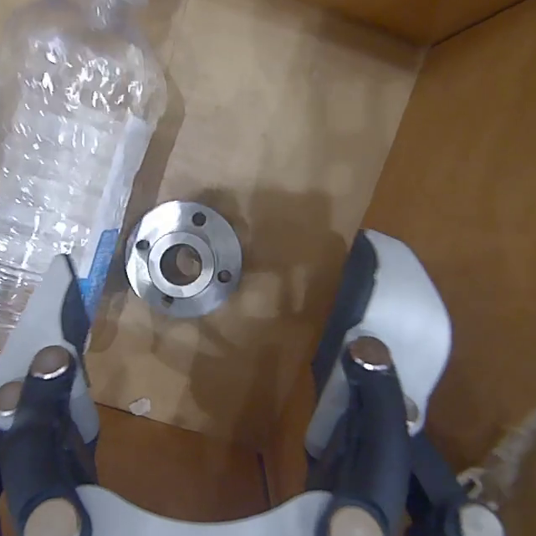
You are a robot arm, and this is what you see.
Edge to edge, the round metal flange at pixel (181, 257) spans 2 inches.
